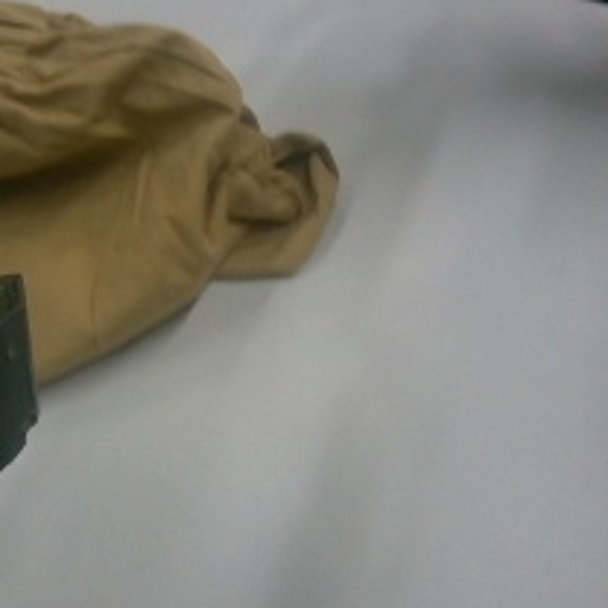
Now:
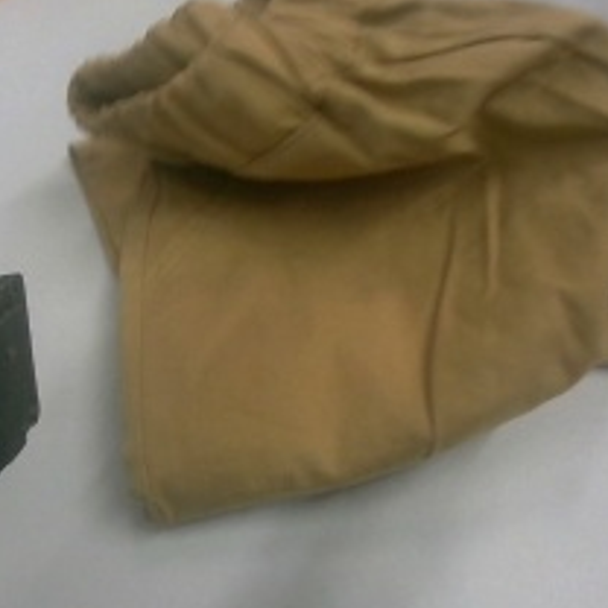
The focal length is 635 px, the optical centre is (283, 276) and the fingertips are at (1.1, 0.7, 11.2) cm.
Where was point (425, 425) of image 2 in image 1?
[90, 327]
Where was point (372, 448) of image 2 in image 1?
[54, 349]
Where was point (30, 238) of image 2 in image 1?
out of view
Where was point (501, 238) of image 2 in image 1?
[144, 191]
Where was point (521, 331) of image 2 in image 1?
[145, 248]
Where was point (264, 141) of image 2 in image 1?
out of view
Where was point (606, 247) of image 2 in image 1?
[192, 180]
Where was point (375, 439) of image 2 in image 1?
[57, 343]
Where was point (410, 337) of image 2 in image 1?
[87, 271]
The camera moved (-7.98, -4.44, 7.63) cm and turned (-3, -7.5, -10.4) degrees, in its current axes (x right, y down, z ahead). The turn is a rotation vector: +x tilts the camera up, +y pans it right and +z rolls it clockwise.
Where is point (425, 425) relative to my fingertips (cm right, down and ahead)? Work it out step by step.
In image 1: (90, 327)
Lens distortion: small
Corrected for the turn = (90, 327) rotated by (3, 7.5, 10.4) degrees = (175, 266)
Parallax in x = 175 - 425 = -250 px
Pixels from centre = 175 - 283 = -108 px
Depth = (focal length * move right - pixels from centre * move ahead) / parallax = (635 * (-7.98) - (-108) * 7.63) / (-250) = (-5067.3 - (-824.04)) / (-250) = -4243.26 / (-250) = 17.0 cm
Right of the camera = (x - centre x) * depth / focal length = (425 - 283) * 17.0 / 635 = 3.8 cm
Down from the camera = (y - centre y) * depth / focal length = (425 - 276) * 17.0 / 635 = 4.0 cm
Offset = (right, down, depth) - fingertips = (3.8, 4.0, 17.0) - (1.1, 0.7, 11.2) = (2.7, 3.3, 5.8) cm
If I closed now, would that point be between the fingertips? no
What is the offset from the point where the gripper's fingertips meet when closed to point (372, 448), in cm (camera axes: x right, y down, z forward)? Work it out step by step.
In image 1: (54, 349)
Lens distortion: small
Corrected for the turn = (54, 349) rotated by (3, 7.5, 10.4) degrees = (138, 280)
Parallax in x = 138 - 372 = -234 px
Pixels from centre = 138 - 283 = -145 px
Depth = (focal length * move right - pixels from centre * move ahead) / parallax = (635 * (-7.98) - (-145) * 7.63) / (-234) = (-5067.3 - (-1106.35)) / (-234) = -3960.95 / (-234) = 16.9 cm
Right of the camera = (x - centre x) * depth / focal length = (372 - 283) * 16.9 / 635 = 2.4 cm
Down from the camera = (y - centre y) * depth / focal length = (448 - 276) * 16.9 / 635 = 4.6 cm
Offset = (right, down, depth) - fingertips = (2.4, 4.6, 16.9) - (1.1, 0.7, 11.2) = (1.3, 3.9, 5.7) cm
If I closed now, would that point be between the fingertips? no
